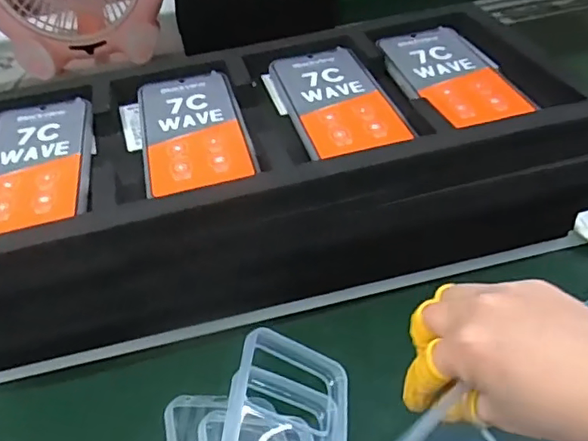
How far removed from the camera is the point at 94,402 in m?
0.41

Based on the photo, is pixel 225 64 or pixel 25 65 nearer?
pixel 225 64

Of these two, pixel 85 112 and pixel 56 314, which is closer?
pixel 56 314

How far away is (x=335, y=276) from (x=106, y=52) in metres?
0.54

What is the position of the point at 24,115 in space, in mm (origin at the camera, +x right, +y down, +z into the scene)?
(-222, -86, 458)

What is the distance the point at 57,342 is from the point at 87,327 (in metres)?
0.03

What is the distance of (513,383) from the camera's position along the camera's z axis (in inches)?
9.27

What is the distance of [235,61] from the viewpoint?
0.49m

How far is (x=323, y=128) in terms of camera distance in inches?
16.18

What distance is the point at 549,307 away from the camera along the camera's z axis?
24.9cm

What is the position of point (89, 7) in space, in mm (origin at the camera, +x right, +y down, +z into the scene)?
(-298, -310, 809)

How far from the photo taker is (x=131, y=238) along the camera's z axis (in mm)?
341

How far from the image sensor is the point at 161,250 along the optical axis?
358 millimetres

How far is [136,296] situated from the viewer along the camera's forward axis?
0.38 metres

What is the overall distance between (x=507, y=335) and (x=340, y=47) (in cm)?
33.7

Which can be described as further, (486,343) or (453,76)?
(453,76)

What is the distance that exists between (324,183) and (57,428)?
0.26m

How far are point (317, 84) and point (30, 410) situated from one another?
0.34 metres

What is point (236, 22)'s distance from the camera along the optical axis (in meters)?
0.77

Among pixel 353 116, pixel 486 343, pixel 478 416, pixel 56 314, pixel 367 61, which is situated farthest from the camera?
pixel 367 61

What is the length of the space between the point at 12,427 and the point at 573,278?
0.46 meters

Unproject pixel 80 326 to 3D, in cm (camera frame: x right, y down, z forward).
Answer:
(-15.0, 7.4, 39.0)

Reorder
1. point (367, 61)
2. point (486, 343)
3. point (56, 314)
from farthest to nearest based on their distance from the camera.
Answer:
point (367, 61)
point (56, 314)
point (486, 343)
